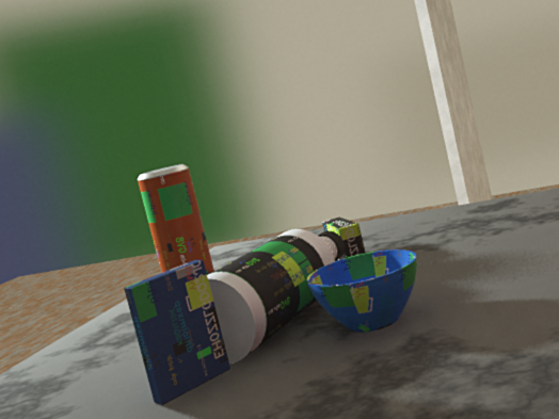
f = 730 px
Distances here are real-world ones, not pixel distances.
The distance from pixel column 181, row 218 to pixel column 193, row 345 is 27.2 cm.
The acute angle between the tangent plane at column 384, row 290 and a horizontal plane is 72°.
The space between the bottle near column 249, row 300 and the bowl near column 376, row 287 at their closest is 1.8 cm.
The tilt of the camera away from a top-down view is 82°.
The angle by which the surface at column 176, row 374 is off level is 90°.
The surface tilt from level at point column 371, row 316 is 56°.
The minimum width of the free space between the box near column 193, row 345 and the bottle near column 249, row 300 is 0.6 cm.
